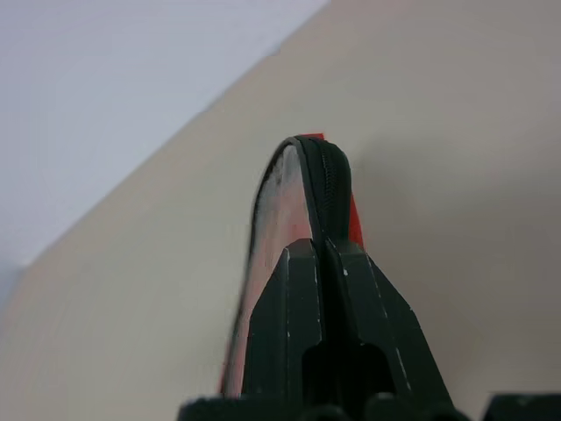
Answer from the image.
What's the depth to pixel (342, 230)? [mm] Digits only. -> 101
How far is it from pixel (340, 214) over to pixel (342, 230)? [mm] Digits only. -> 5
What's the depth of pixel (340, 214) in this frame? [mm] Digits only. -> 103
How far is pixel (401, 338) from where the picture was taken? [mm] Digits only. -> 62
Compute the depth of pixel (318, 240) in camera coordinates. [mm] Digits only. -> 91
